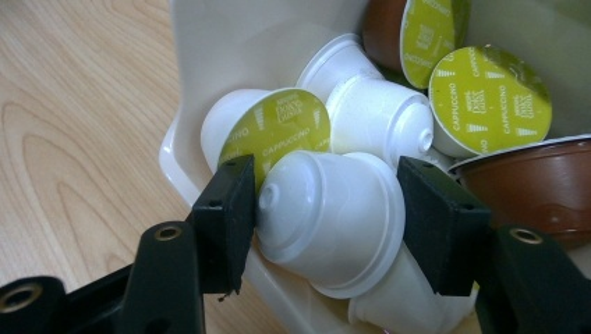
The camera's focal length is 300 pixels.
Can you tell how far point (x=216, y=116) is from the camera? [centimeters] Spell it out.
Eleven centimetres.
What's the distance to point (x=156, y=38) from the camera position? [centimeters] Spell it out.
Twenty-three centimetres.
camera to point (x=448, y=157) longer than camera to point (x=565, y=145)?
Yes.
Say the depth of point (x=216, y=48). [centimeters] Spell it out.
Ten centimetres.
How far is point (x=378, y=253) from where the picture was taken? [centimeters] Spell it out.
Eight centimetres.
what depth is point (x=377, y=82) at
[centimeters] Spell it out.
Thirteen centimetres.
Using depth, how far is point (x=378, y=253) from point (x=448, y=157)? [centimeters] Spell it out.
Seven centimetres.
